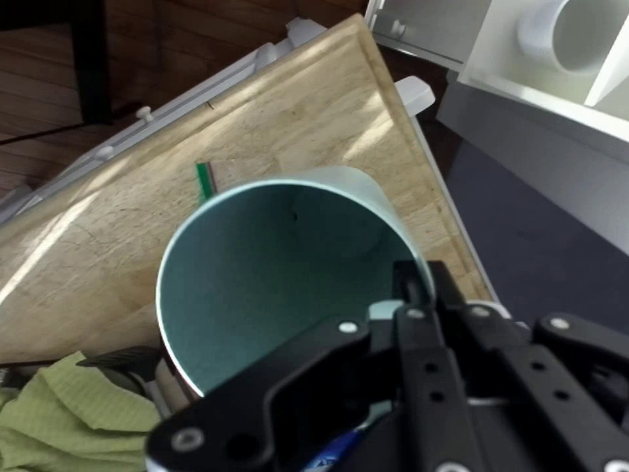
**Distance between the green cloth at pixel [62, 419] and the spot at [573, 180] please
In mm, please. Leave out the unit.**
878

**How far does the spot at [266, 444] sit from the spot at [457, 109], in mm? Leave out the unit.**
1442

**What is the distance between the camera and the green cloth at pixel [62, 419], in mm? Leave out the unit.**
647

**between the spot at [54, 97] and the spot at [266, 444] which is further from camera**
spot at [54, 97]

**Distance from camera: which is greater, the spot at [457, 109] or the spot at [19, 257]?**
spot at [457, 109]

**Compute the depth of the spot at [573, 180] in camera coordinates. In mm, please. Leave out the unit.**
830

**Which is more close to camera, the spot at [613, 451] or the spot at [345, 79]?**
spot at [613, 451]

